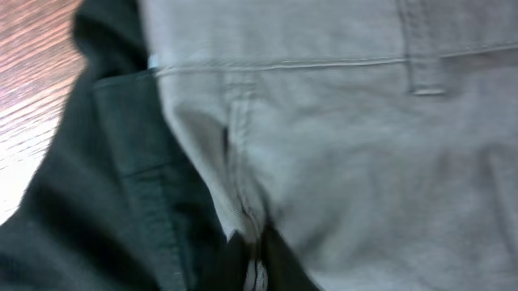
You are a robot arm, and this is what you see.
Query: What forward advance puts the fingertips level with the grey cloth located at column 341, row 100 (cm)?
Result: About 3.2 cm
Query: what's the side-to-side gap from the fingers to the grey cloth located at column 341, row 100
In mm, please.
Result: Right 34 mm
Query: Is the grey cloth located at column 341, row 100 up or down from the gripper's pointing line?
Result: Up
